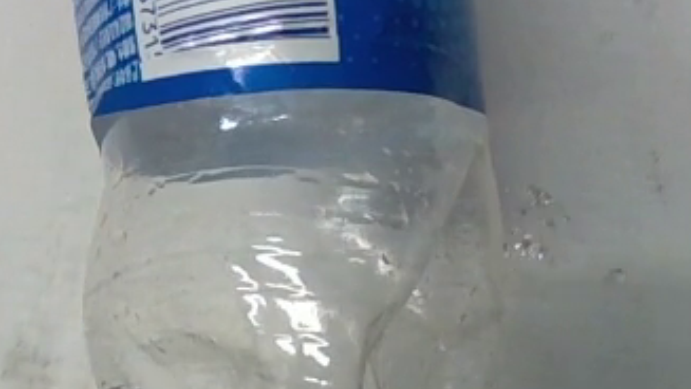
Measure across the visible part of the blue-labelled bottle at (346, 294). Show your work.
True size ≈ 5.4 cm
Edges: (87, 312), (494, 285)
Apparent size = √((494 - 87)² + (312 - 285)²) = 408 px
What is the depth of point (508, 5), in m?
0.209
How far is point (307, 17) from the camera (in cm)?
10.5
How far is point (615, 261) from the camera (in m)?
0.201
